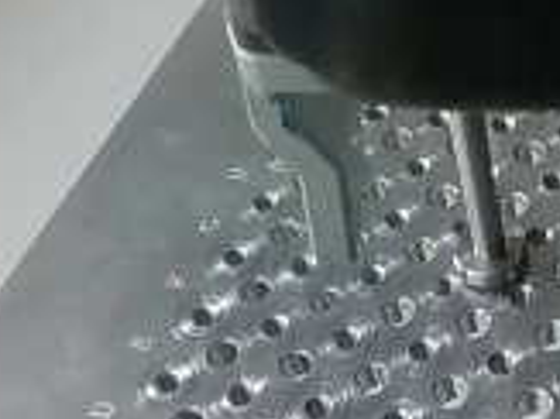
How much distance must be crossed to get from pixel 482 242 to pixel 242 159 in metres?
0.090

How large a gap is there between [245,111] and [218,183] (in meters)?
0.031

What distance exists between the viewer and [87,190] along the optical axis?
1.065 ft

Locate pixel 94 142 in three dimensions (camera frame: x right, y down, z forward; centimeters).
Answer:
(-24.4, -9.1, 146.8)

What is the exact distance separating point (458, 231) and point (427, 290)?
0.021 meters

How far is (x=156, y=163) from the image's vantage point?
32.6 centimetres

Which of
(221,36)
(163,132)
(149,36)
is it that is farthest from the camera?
(149,36)

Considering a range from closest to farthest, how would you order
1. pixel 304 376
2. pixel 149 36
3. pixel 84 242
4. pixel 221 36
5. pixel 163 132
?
pixel 304 376 < pixel 84 242 < pixel 163 132 < pixel 221 36 < pixel 149 36

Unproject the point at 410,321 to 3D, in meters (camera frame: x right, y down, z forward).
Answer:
(0.032, 0.028, 0.259)

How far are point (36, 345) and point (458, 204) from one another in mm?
116

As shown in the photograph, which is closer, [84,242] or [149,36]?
[84,242]

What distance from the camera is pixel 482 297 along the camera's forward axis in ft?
0.849

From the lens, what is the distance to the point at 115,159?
0.332 metres

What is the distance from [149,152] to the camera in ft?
1.080

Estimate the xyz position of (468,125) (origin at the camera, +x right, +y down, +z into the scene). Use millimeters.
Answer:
(41, -19, 227)

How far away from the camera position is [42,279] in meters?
0.304

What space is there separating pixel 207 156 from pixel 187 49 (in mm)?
56

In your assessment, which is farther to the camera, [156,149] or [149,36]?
[149,36]

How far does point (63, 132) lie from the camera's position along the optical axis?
1.500m

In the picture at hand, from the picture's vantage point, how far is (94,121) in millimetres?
1497

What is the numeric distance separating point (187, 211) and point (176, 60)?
7.3cm

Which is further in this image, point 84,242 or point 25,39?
point 25,39

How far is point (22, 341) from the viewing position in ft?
0.952
